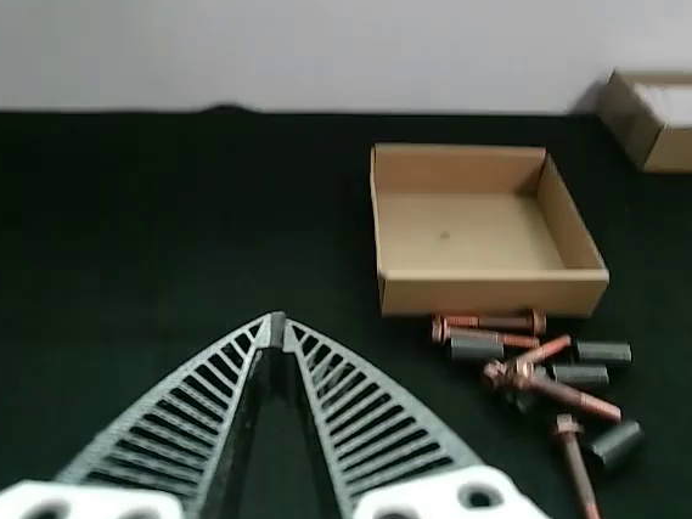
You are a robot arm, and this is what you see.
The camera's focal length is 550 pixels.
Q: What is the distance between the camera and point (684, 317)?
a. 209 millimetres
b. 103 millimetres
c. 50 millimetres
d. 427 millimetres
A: d
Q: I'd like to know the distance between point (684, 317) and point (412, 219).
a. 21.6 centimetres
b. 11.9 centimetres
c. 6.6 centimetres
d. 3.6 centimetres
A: a
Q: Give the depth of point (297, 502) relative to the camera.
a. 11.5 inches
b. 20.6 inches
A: a
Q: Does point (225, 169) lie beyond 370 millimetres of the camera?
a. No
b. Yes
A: b
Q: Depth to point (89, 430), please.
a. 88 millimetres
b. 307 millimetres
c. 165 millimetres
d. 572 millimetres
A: b
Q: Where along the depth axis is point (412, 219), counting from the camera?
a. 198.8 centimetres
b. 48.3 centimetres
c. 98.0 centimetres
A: b
